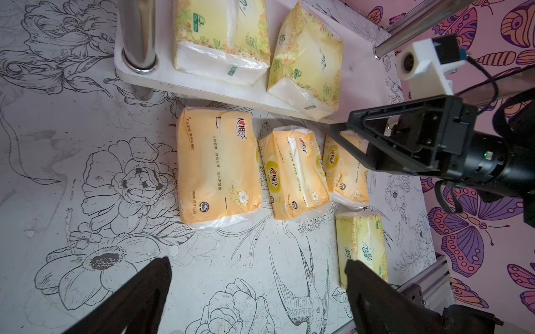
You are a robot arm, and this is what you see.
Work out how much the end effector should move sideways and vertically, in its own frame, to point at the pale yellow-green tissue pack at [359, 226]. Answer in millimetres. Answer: 183 mm right, then 162 mm down
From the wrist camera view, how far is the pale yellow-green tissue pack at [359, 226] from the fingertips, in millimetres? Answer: approx. 312 mm
